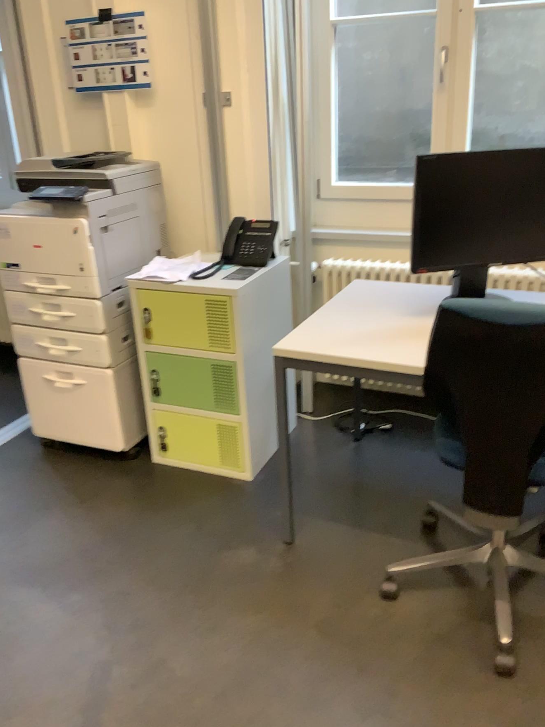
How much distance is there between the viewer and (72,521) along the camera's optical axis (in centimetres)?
247

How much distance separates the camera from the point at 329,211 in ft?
10.6

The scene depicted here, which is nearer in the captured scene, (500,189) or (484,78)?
(500,189)

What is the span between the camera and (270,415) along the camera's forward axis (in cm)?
280

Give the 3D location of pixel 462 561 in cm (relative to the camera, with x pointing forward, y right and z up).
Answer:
(203, 58, -61)

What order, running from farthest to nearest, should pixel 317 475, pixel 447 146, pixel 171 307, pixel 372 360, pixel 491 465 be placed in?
pixel 447 146
pixel 317 475
pixel 171 307
pixel 372 360
pixel 491 465

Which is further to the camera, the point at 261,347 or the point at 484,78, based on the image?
the point at 484,78

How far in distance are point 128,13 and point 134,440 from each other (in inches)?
71.5

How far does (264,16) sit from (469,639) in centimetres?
246

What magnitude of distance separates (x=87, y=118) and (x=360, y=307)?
168cm

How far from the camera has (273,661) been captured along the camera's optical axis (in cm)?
183

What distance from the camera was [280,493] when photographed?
2588 millimetres

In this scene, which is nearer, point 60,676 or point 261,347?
point 60,676

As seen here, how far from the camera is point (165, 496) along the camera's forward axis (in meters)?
2.60

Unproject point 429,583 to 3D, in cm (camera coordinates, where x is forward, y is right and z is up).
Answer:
(206, 48, -68)

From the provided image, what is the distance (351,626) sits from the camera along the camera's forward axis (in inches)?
75.7

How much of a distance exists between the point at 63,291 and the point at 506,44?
3396mm

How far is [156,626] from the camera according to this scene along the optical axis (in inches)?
77.2

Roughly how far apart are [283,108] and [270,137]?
5.6 inches

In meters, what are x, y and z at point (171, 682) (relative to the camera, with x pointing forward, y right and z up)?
(1.78, -0.27, -0.85)

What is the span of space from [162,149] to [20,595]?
74.3 inches

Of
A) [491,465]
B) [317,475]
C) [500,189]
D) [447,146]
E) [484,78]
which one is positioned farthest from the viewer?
[484,78]

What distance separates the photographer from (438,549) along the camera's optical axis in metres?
2.19
